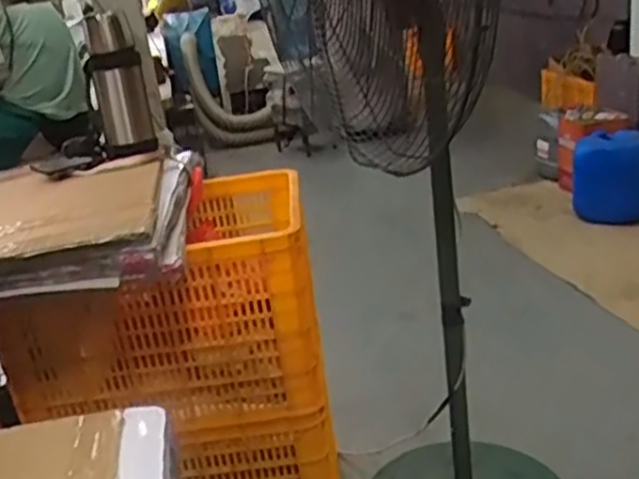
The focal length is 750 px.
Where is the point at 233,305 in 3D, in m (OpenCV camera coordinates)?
(-0.170, 0.131, 1.474)

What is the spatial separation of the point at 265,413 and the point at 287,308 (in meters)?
0.259

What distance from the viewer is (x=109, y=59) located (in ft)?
5.523

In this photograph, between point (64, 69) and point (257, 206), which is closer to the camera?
point (257, 206)

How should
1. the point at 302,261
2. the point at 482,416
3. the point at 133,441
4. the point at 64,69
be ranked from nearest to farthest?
the point at 133,441, the point at 302,261, the point at 482,416, the point at 64,69

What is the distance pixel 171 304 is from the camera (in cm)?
147.5

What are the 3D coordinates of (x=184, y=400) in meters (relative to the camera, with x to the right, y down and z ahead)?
(-0.282, 0.337, 1.558)

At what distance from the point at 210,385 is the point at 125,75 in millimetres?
732

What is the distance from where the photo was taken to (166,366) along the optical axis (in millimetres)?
1524

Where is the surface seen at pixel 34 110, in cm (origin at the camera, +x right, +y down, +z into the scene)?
(-102.2, -46.3, 267.0)

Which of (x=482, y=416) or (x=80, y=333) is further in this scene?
(x=482, y=416)

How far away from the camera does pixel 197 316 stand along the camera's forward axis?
58.43 inches

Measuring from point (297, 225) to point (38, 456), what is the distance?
731 mm

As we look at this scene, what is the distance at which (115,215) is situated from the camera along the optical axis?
1.373m

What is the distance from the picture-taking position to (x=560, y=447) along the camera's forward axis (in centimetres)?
183.5

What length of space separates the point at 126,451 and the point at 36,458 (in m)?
0.093

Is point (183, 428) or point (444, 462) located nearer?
point (183, 428)

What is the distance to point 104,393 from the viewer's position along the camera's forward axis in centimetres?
152.5

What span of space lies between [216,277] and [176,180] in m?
0.266

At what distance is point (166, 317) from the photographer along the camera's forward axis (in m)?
1.486

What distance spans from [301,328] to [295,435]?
0.246 metres

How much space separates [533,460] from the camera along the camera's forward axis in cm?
182.3

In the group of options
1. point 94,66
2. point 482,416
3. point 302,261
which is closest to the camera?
point 302,261
